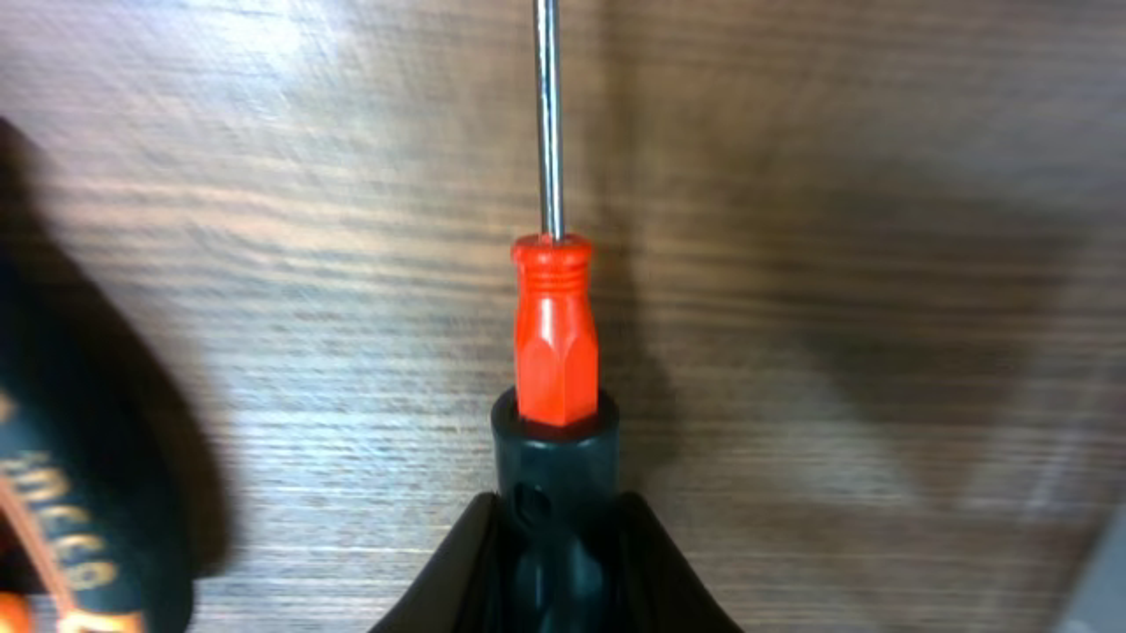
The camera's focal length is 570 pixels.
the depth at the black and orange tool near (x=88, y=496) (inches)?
3.5 inches
